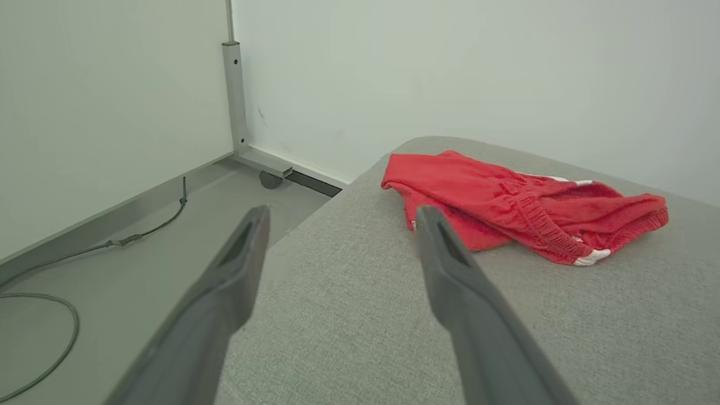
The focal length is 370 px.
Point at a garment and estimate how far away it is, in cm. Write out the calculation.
Pixel: (521, 209)
Edges: (381, 183), (638, 238)
Span in the image = √((638 − 381)² + (238 − 183)²) = 263 px
True span ≈ 22.6 cm
Depth = focal length × true span / span in the image = 370 × 22.6 / 263 = 31.8 cm
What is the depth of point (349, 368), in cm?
23.9
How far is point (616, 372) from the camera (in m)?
0.229
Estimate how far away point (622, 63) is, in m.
0.557
